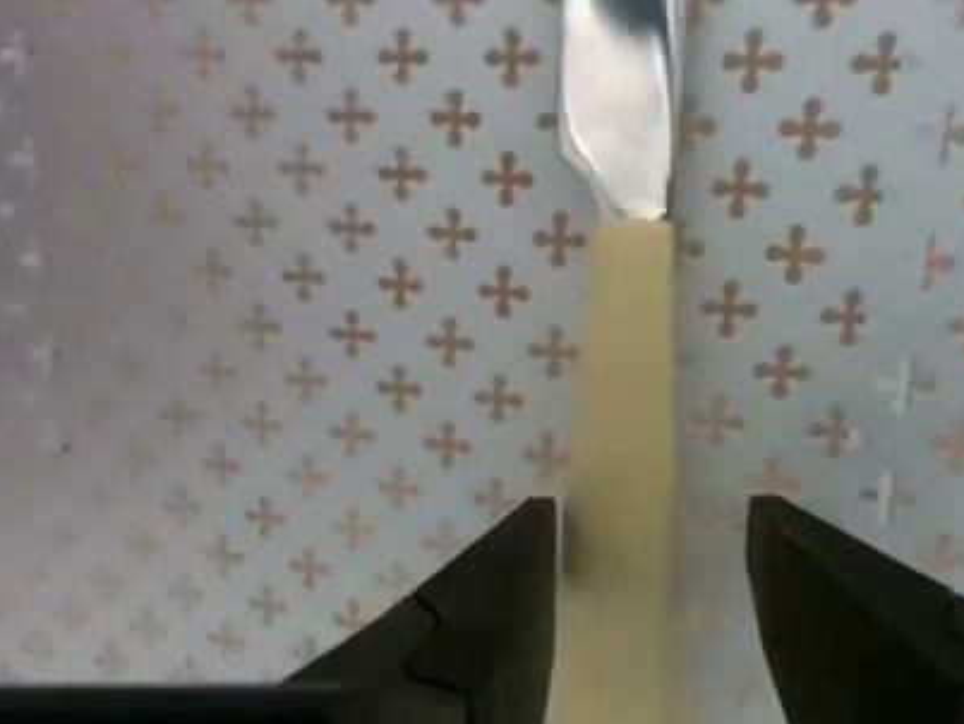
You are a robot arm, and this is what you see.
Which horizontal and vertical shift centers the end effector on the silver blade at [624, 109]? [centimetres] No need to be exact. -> 0 left / 6 up
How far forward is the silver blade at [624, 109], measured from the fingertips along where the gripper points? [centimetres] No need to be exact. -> 1
